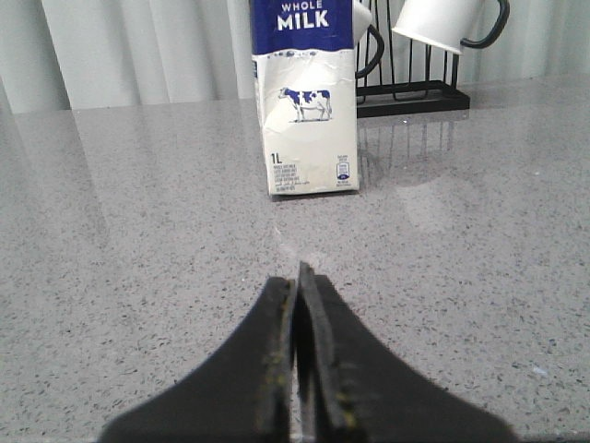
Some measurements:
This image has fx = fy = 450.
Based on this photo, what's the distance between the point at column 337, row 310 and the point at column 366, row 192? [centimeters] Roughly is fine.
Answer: 29 cm.
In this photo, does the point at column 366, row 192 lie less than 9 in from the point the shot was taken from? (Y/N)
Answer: N.
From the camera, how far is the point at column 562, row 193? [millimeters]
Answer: 344 mm.
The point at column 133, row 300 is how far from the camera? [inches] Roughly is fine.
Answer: 10 in.
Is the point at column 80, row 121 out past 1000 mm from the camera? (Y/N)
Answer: N.
